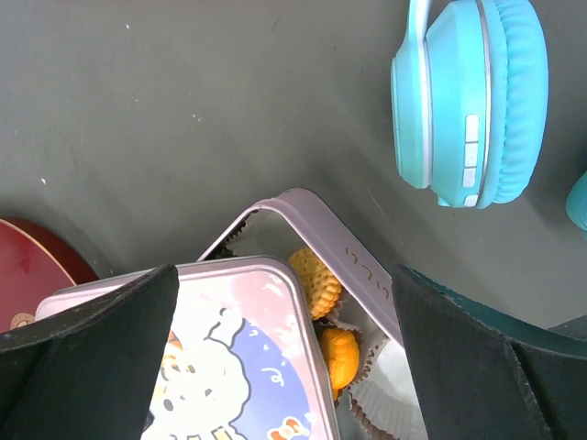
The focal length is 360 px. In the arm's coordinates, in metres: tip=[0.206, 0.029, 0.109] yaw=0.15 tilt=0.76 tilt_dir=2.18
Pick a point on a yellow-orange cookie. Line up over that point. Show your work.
Yellow-orange cookie: at (323, 289)
Going straight down, the gripper lands at: (320, 243)
Offset right in the image: about -0.004 m
Offset up in the image: about -0.035 m
Image right, in the arm's axes = (cos(yaw), sin(yaw)) = (cos(0.15), sin(0.15)) = (0.989, 0.149)
Image up, in the arm's axes = (-sin(yaw), cos(yaw)) = (-0.149, 0.989)
Move = offset right * image right + offset up * image up = -0.004 * (0.989, 0.149) + (-0.035) * (-0.149, 0.989) = (0.001, -0.035) m
Goal = tip + move = (0.206, 0.029) + (0.001, -0.035) = (0.207, -0.006) m
Length of the move = sqrt(0.001^2 + (-0.035)^2) = 0.035 m
Lined up already (within 0.02 m)? 0.035 >= 0.02, so no
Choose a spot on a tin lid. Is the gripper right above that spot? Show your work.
Tin lid: at (241, 334)
Going straight down, the gripper lands at: (320, 243)
Offset right in the image: about -0.044 m
Offset up in the image: about -0.057 m
Image right, in the arm's axes = (cos(yaw), sin(yaw)) = (cos(0.15), sin(0.15)) = (0.989, 0.149)
Image up, in the arm's axes = (-sin(yaw), cos(yaw)) = (-0.149, 0.989)
Move = offset right * image right + offset up * image up = -0.044 * (0.989, 0.149) + (-0.057) * (-0.149, 0.989) = (-0.035, -0.063) m
Goal = tip + move = (0.206, 0.029) + (-0.035, -0.063) = (0.171, -0.034) m
Length of the move = sqrt((-0.035)^2 + (-0.063)^2) = 0.072 m
Lined up (within 0.02 m)? 0.072 >= 0.02, so no
